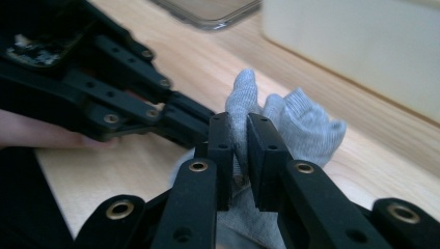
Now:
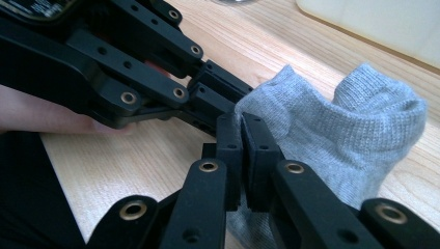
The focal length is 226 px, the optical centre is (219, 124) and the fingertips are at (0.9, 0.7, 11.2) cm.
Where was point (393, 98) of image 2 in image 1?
[316, 116]
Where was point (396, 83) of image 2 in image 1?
[316, 106]
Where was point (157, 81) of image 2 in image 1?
[134, 105]
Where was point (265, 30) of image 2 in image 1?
[234, 56]
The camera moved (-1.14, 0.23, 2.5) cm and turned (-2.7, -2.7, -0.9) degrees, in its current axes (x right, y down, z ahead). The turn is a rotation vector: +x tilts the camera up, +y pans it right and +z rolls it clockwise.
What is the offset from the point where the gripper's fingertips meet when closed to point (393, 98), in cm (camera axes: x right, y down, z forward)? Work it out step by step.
Same point in image 1: (316, 116)
Lens distortion: small
Corrected for the turn = (316, 116) rotated by (2.7, 2.7, 0.9) degrees = (329, 107)
Parallax in x = 329 - 393 = -64 px
Pixels from centre = 329 - 219 = 110 px
Depth = (focal length · move right - pixels from centre · move ahead) / parallax = (226 · (-1.14) - 110 · 2.5) / (-64) = (-257.64 - 275) / (-64) = -532.64 / (-64) = 8.3 cm
Right of the camera = (x - centre x) · depth / focal length = (393 - 219) · 8.3 / 226 = 6.4 cm
Down from the camera = (y - centre y) · depth / focal length = (98 - 124) · 8.3 / 226 = -1.0 cm
Offset = (right, down, depth) - fingertips = (6.4, -1.0, 8.3) - (0.9, 0.7, 11.2) = (5.5, -1.7, -2.9) cm
Between the fingers? no
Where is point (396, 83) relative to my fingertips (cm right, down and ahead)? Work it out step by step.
Same point in image 1: (316, 106)
Lens distortion: small
Corrected for the turn = (316, 106) rotated by (2.7, 2.7, 0.9) degrees = (330, 96)
Parallax in x = 330 - 396 = -66 px
Pixels from centre = 330 - 219 = 111 px
Depth = (focal length · move right - pixels from centre · move ahead) / parallax = (226 · (-1.14) - 111 · 2.5) / (-66) = (-257.64 - 277.5) / (-66) = -535.14 / (-66) = 8.1 cm
Right of the camera = (x - centre x) · depth / focal length = (396 - 219) · 8.1 / 226 = 6.3 cm
Down from the camera = (y - centre y) · depth / focal length = (83 - 124) · 8.1 / 226 = -1.5 cm
Offset = (right, down, depth) - fingertips = (6.3, -1.5, 8.1) - (0.9, 0.7, 11.2) = (5.4, -2.2, -3.1) cm
Between the fingers? no
